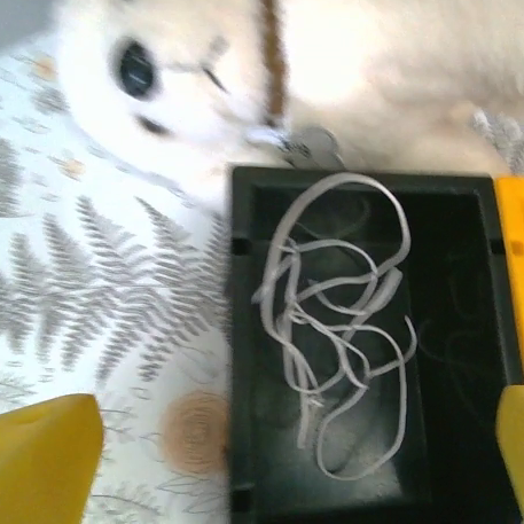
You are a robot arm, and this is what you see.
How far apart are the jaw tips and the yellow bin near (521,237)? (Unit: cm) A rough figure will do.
15 centimetres

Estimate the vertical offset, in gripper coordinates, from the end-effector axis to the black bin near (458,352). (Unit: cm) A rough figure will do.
Down 6 centimetres

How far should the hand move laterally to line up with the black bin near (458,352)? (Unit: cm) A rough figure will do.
Right 8 centimetres

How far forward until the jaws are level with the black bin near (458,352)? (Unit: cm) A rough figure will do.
10 centimetres

